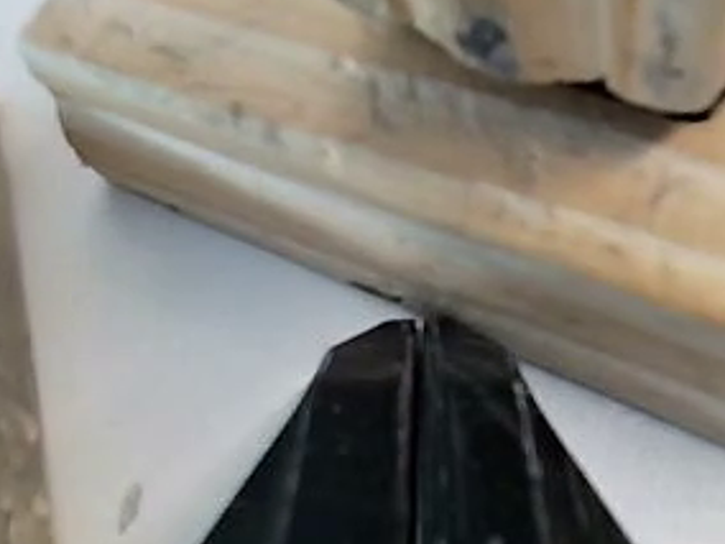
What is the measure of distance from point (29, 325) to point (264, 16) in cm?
5.1

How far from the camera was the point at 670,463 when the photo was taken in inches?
3.34

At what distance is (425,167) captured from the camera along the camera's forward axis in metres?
0.076

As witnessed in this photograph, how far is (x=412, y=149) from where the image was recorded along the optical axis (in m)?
0.077

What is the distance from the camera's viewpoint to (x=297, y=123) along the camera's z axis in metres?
0.081

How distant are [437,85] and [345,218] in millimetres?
17

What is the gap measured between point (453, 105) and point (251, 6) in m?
0.028

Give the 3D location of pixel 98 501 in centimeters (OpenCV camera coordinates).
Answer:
(-3.1, 2.7, 9.3)

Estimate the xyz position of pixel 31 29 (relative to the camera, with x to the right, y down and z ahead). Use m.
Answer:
(-0.039, -0.029, 0.094)

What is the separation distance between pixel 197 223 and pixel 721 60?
69 mm

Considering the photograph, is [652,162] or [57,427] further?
[57,427]

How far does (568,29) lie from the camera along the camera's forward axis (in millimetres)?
61

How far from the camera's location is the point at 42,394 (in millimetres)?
100

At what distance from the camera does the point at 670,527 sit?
0.271ft

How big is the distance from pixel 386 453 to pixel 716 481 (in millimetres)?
42

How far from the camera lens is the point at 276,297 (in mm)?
100

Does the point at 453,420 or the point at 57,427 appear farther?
the point at 57,427

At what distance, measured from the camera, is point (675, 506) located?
0.273 ft

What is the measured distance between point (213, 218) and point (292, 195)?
0.067 feet

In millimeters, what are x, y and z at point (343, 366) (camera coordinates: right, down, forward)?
(-2, 10, 78)
